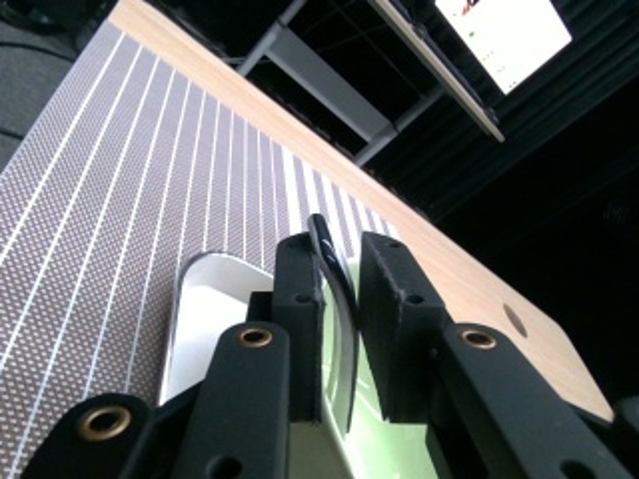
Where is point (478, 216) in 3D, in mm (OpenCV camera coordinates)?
(609, -88, 1697)

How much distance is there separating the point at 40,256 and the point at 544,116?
2759mm

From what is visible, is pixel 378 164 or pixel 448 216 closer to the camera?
pixel 448 216

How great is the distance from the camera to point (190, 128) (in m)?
0.277

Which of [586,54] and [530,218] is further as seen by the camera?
[586,54]

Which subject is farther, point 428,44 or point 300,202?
point 428,44

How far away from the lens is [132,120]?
9.36 inches

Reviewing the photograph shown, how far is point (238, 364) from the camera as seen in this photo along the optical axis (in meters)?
0.063

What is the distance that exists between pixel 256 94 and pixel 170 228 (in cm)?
21.9

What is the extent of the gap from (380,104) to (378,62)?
0.698 ft

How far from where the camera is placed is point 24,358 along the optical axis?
0.429 ft

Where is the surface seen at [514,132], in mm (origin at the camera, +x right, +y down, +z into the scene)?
(1107, -609, 2516)

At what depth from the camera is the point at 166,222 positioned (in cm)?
21.1

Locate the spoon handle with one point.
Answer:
(332,262)

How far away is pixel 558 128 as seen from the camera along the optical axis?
1501 millimetres

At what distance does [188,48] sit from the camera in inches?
13.57

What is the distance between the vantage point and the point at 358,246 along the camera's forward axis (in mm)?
355

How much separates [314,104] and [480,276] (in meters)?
2.005
